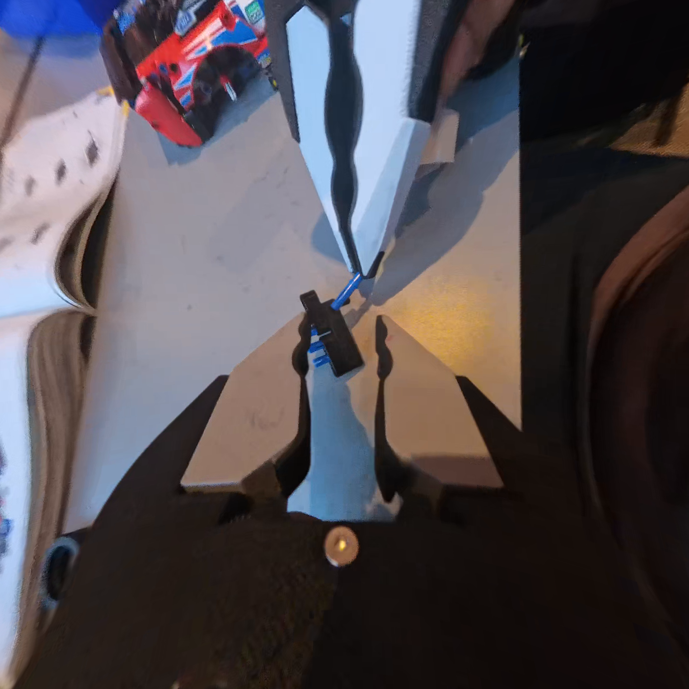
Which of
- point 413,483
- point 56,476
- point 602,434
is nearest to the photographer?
point 413,483

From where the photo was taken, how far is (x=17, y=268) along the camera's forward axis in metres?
0.23

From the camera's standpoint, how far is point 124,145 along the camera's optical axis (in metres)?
0.28

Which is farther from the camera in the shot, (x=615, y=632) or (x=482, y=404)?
(x=482, y=404)

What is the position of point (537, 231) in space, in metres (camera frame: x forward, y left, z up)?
(0.227, -0.151, 0.088)

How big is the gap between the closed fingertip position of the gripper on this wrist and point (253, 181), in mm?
141

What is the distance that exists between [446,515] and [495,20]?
6.38 inches

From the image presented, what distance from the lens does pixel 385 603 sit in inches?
1.71

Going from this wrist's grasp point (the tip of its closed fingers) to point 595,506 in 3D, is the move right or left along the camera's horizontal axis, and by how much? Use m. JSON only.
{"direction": "right", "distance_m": 0.156}

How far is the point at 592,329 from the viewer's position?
0.20 metres

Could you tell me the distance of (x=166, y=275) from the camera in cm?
22.7

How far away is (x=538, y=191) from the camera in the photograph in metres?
0.23

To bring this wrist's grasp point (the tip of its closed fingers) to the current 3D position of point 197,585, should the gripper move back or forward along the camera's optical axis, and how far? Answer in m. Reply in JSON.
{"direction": "back", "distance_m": 0.107}

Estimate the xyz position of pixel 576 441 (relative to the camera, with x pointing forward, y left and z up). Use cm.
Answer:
(19.3, -15.5, -6.5)

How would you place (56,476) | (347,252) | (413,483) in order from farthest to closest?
(56,476)
(347,252)
(413,483)

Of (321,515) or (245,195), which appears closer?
(321,515)

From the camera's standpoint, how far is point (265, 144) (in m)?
0.22

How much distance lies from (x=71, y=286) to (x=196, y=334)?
129 millimetres

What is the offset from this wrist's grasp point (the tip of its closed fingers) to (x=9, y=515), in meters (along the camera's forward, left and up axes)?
(0.052, 0.236, -0.135)

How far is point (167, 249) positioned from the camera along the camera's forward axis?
23.3cm

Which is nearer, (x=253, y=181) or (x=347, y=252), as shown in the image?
(x=347, y=252)

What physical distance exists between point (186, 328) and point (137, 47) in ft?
0.70

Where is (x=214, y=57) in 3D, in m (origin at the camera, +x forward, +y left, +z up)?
(0.217, 0.097, 0.216)

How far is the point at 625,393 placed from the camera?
0.16m

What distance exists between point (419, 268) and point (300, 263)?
0.251 feet

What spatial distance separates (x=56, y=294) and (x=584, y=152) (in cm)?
43.7

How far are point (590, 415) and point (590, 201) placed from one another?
16.1cm
